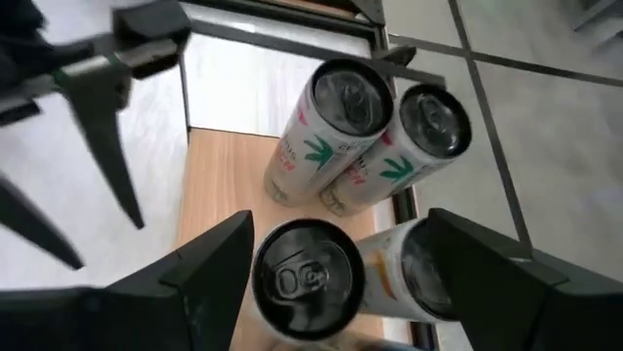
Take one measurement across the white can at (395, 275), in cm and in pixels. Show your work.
Physical size: about 4.9 cm
Edges: (382, 232), (409, 319)
Size in the image = sqrt((409 - 382)^2 + (319 - 232)^2) = 91 px
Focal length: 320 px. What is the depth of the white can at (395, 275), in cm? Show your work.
Distance from the camera = focal length * physical size / size in the image = 320 * 4.9 / 91 = 17.2 cm
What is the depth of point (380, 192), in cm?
24.8
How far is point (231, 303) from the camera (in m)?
0.083
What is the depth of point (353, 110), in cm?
18.3
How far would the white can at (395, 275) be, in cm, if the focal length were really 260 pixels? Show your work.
Distance from the camera = focal length * physical size / size in the image = 260 * 4.9 / 91 = 14.0 cm
